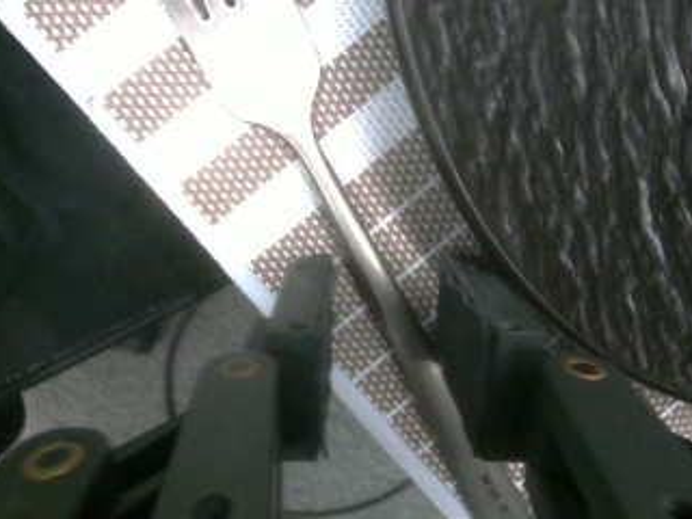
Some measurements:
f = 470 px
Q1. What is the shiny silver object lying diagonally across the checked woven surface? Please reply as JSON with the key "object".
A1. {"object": "fork"}

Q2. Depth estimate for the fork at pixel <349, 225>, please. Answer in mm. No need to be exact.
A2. about 105 millimetres

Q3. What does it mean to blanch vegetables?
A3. Boil briefly, then chill in ice water

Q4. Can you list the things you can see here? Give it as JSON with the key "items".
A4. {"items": ["fork", "brown and white woven placemat", "dark round textured object", "black gripper fingers", "black fabric", "grey carpet", "dark cable"]}

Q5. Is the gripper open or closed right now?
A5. It's open

